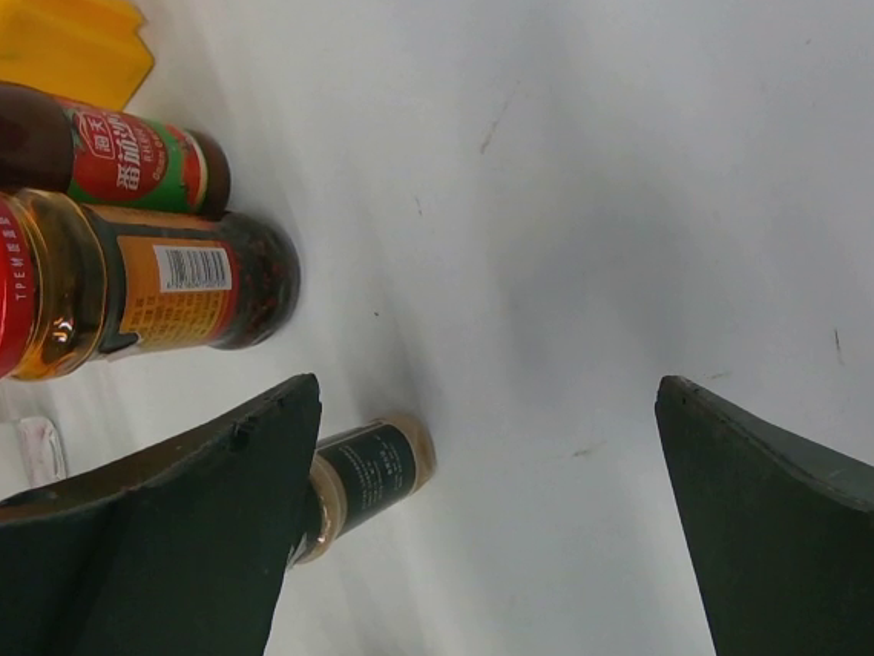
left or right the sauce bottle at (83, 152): left
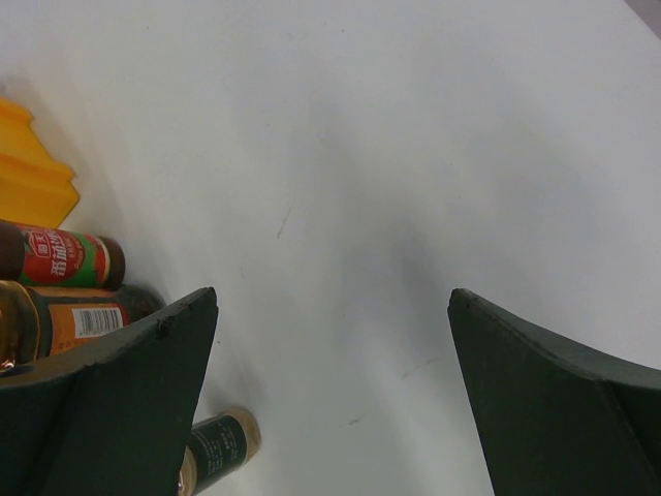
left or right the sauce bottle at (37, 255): left
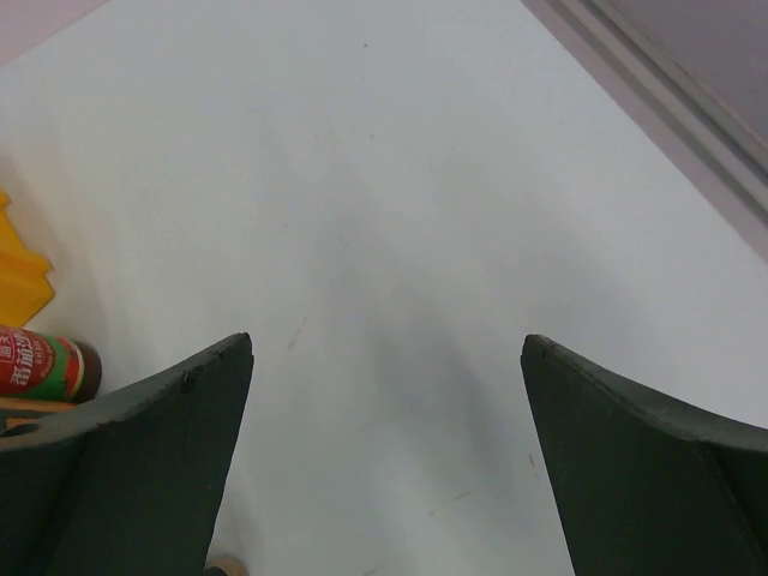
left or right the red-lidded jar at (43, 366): left
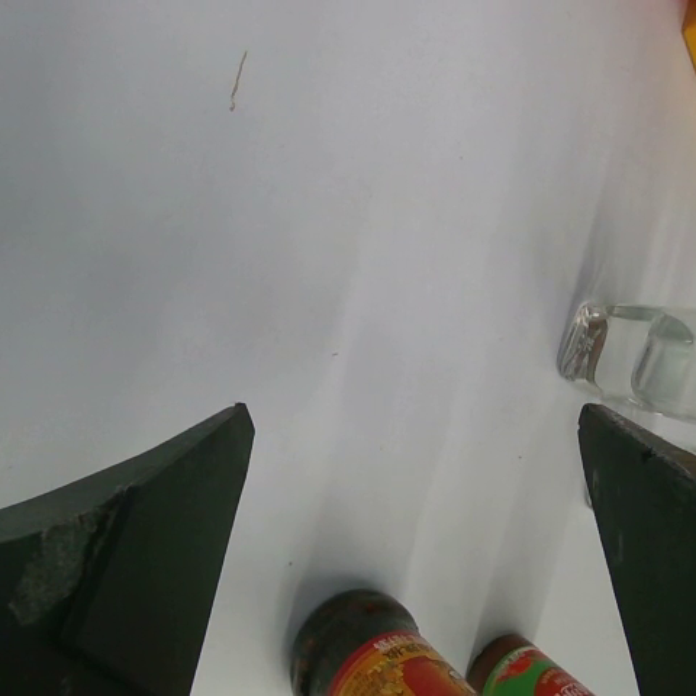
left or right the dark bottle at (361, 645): left
